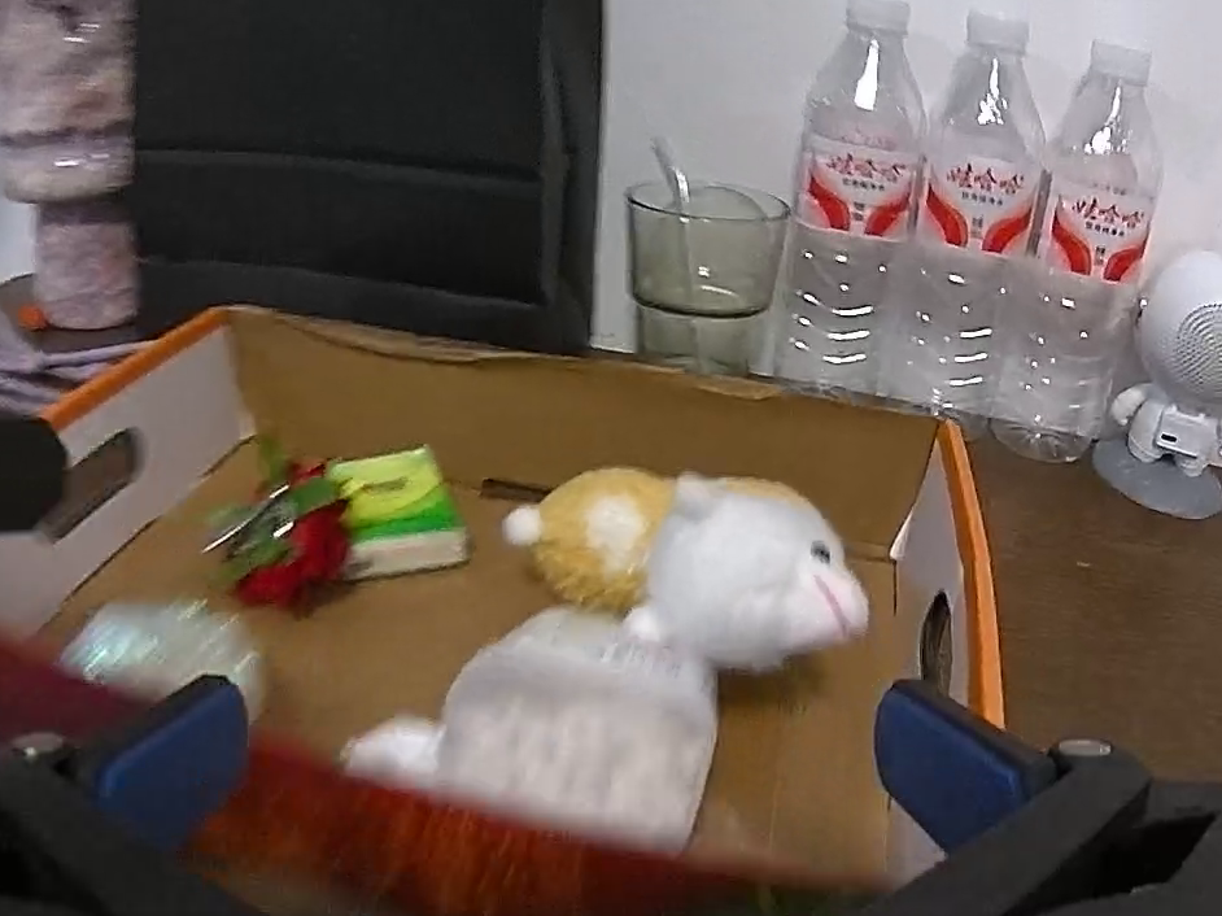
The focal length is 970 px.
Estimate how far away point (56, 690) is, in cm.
22.4
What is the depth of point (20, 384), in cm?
50.1
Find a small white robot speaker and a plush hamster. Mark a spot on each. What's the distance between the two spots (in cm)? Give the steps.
Small white robot speaker: pixel (1205, 315), depth ≈ 40.1 cm
Plush hamster: pixel (751, 585), depth ≈ 24.7 cm
Difference in the image plane ≈ 28.9 cm
Depth difference = 40.1 - 24.7 = 15.4 cm
Distance = √(difference in the image plane² + depth difference²) = √(28.9² + 15.4²) = 32.7 cm
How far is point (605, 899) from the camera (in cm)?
19.2
